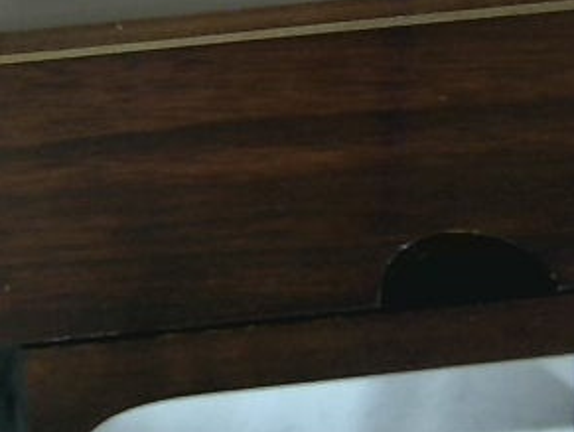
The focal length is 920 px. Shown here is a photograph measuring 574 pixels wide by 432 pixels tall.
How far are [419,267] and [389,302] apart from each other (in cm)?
1.3

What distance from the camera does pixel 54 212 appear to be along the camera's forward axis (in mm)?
226

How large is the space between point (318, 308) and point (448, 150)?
2.41 inches

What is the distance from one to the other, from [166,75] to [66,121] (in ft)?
0.105

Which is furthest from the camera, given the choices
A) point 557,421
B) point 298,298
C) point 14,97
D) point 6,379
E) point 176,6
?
point 176,6

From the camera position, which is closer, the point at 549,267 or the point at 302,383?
the point at 302,383

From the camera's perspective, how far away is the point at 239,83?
0.258 m

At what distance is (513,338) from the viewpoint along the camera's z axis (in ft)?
0.657

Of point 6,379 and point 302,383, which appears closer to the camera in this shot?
point 6,379

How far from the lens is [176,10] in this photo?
0.917ft

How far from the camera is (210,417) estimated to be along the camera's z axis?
0.174 metres

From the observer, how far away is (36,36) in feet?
0.891

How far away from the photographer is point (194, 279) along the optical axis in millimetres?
212

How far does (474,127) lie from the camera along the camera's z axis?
246mm

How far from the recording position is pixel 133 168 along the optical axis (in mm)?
235

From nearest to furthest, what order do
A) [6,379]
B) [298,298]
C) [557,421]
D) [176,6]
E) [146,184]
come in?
[6,379] → [557,421] → [298,298] → [146,184] → [176,6]

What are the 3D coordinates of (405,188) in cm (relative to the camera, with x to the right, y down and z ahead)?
(2.9, -0.7, 23.1)

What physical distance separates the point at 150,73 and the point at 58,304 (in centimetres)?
8.2

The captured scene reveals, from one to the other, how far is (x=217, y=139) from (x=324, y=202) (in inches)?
1.40

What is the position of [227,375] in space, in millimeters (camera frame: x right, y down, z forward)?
(-12, 33, 194)

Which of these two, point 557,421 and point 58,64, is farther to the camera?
point 58,64

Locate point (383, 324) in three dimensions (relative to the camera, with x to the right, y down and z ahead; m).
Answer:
(0.020, 0.023, 0.202)

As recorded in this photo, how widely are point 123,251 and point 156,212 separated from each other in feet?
0.046
